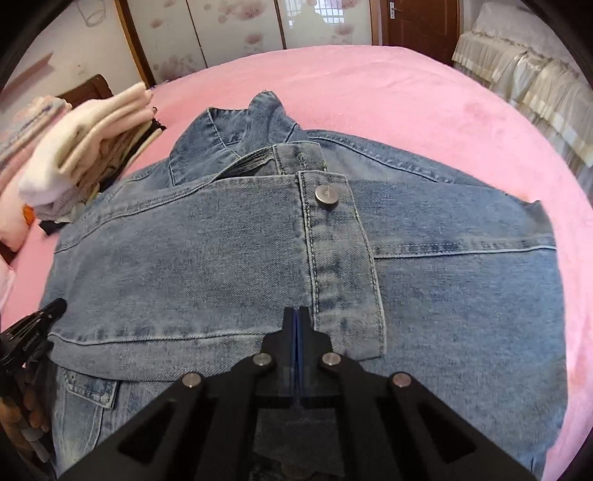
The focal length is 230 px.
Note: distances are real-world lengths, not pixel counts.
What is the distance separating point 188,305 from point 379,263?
0.12 meters

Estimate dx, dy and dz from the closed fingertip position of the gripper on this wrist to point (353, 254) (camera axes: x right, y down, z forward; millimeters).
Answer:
(33, -36, 4)

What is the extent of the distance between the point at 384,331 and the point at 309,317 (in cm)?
4.0

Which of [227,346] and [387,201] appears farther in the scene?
[387,201]

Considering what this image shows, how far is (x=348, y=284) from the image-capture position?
0.12 meters

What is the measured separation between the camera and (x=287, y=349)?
8.8 centimetres

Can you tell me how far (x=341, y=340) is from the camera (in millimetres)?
108

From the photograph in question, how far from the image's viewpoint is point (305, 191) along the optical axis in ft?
0.51

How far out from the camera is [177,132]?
327mm

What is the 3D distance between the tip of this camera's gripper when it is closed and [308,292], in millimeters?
17

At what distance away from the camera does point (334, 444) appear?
0.08 meters

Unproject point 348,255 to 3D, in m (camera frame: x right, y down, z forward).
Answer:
(0.030, 0.001, 0.133)

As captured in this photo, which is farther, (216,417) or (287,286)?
(287,286)

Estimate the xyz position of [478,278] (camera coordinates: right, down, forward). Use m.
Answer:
(0.111, 0.015, 0.106)

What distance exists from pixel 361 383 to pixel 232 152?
0.23 meters

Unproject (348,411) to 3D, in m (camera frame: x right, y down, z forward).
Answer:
(0.015, 0.046, 0.053)

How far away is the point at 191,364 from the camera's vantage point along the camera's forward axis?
0.11 meters

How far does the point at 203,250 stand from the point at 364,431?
0.441ft

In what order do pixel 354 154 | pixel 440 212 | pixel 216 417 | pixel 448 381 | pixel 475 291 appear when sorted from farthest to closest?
pixel 354 154
pixel 440 212
pixel 475 291
pixel 448 381
pixel 216 417

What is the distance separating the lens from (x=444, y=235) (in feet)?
0.42

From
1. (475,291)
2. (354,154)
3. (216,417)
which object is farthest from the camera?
(354,154)

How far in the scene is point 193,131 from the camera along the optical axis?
23.0 centimetres

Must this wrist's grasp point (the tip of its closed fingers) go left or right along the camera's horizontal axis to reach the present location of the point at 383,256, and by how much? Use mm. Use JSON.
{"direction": "right", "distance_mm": 51}

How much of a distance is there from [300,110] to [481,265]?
0.28 m

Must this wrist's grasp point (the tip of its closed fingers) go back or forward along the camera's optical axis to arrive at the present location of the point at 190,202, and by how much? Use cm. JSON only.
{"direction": "forward", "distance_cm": 3.1}

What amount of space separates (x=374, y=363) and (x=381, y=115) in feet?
0.91

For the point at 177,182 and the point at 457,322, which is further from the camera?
the point at 177,182
